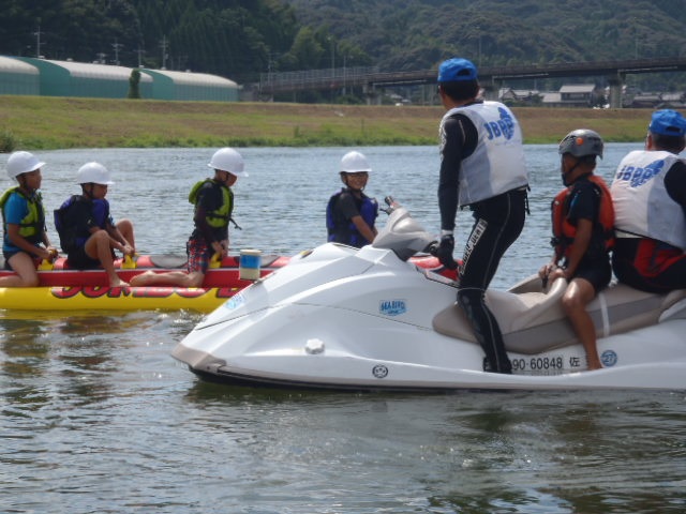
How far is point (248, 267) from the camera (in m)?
8.719
